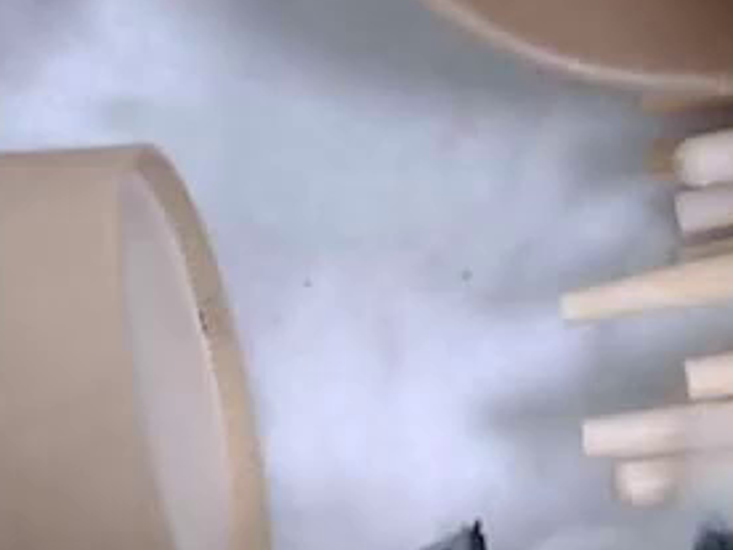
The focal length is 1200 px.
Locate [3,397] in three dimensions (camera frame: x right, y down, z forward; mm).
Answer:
(-41, 14, 145)

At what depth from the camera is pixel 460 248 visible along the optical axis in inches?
7.06

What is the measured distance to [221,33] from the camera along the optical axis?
7.39 inches

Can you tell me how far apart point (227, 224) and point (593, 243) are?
5.5cm

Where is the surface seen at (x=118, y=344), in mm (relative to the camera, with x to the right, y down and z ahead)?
(-28, 8, 141)

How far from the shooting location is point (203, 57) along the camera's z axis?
18.8 cm

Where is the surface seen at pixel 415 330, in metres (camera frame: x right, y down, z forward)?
(0.007, 0.008, 0.180)

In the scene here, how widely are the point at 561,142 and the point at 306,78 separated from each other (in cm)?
3.9

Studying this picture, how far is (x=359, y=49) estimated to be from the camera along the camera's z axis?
0.18 meters

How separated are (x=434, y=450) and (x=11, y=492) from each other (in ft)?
0.19

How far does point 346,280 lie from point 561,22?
0.182ft

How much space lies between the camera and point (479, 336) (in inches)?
6.99

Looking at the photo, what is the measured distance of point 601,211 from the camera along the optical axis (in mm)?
174

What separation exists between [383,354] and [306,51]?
0.05 metres

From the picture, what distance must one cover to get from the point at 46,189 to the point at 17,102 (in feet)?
0.16

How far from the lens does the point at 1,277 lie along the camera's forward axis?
5.75 inches

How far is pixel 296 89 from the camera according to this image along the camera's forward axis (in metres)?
0.18

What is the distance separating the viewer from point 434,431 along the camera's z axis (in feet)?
0.58
